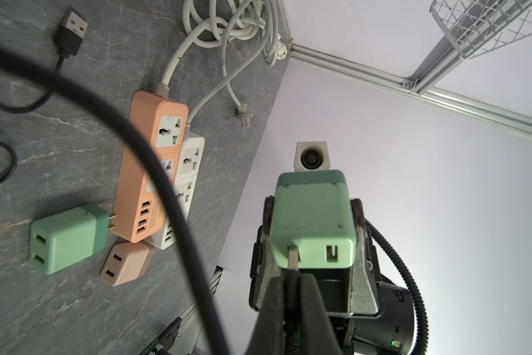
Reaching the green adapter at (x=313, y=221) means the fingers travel 0.012 m to the right, 0.026 m up and 0.010 m forward.
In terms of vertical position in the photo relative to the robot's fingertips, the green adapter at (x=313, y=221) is further up.
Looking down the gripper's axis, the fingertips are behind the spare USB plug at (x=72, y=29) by 0.120 m.
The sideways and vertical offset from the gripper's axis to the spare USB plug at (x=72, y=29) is 0.153 m to the left and 0.097 m up.
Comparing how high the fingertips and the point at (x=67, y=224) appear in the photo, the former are lower.
